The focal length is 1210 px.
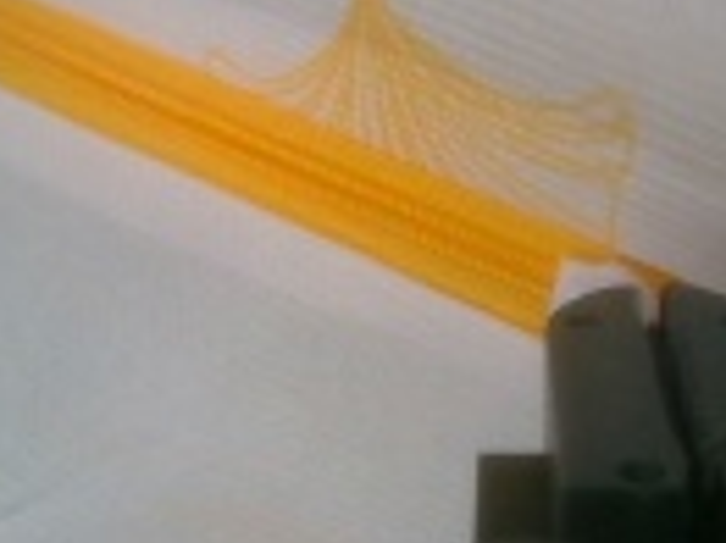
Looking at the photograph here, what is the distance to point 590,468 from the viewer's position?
0.244 feet

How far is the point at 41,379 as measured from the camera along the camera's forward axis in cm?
16.2

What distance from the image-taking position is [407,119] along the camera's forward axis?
0.433 ft

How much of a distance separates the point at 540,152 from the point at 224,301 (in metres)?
0.04

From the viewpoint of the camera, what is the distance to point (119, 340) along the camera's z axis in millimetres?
155

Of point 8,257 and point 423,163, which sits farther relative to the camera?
point 8,257

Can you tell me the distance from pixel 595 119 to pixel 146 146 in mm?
58

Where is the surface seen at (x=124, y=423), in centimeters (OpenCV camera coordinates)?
(-2.9, 1.9, 15.6)

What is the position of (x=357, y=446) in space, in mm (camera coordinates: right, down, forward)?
(0, 20, 139)

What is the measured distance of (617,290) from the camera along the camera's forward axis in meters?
0.12

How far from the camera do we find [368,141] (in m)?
0.14

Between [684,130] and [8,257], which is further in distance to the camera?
[8,257]

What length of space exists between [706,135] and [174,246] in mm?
67

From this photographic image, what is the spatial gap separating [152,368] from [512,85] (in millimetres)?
59

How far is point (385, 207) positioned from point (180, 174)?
0.03 m

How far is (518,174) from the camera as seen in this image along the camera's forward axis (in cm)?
12.6

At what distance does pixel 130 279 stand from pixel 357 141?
3.6 cm

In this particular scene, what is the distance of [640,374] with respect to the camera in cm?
8.4

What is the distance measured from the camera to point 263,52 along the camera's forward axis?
0.463 ft

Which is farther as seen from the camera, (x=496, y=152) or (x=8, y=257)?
(x=8, y=257)

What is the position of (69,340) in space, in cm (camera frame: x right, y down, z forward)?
(-3.6, 0.9, 15.9)
